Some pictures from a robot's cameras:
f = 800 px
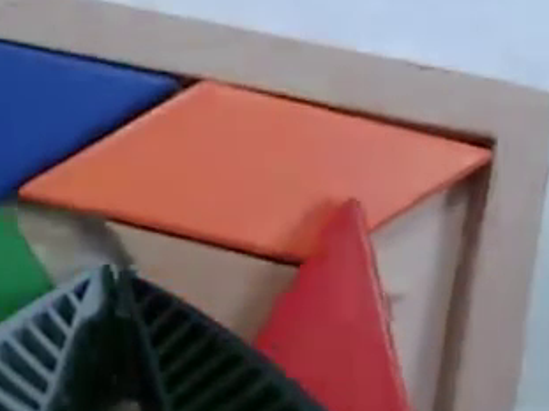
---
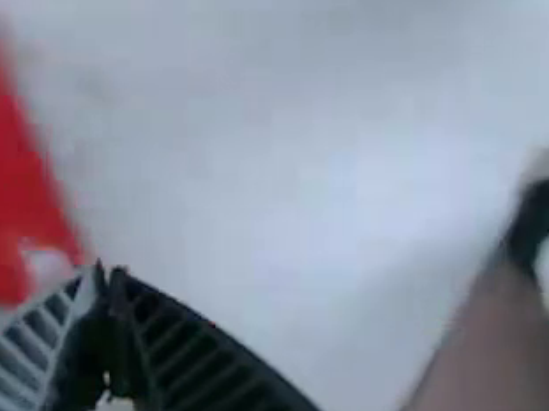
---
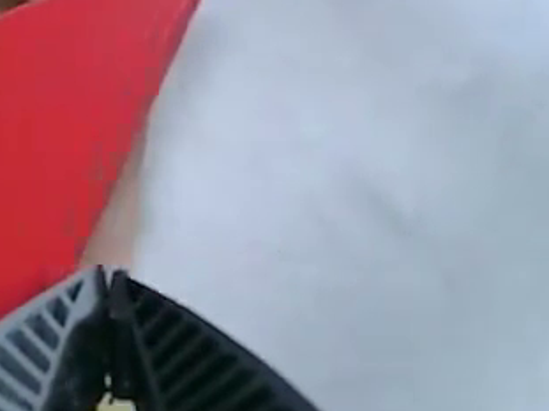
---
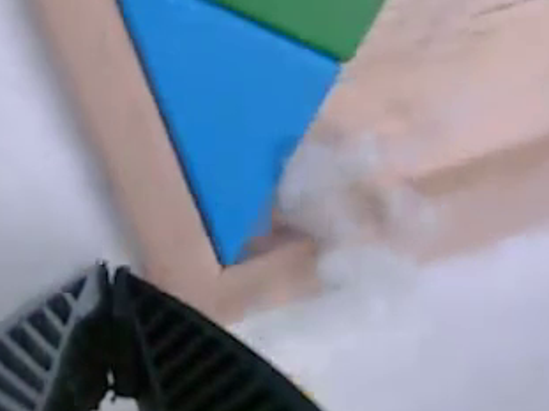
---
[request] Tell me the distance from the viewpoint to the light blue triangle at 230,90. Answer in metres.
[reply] Roughly 0.119 m
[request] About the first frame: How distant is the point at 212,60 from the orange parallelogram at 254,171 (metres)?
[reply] Roughly 0.020 m
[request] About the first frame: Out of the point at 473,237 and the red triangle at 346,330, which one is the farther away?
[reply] The point at 473,237
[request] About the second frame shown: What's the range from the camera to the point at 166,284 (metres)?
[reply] Roughly 0.147 m
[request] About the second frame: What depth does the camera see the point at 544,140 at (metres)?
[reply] Roughly 0.151 m
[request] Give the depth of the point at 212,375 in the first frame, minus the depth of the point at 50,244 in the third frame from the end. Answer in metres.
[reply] -0.037 m
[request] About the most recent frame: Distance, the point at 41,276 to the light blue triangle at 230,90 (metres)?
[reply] Roughly 0.045 m
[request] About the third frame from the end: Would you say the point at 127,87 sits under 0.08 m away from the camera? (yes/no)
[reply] No
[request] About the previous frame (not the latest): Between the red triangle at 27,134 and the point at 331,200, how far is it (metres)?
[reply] Roughly 0.061 m
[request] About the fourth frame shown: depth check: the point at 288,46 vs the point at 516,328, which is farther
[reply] The point at 516,328
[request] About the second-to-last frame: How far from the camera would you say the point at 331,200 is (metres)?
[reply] Roughly 0.161 m
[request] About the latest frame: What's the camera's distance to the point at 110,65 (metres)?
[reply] Roughly 0.115 m
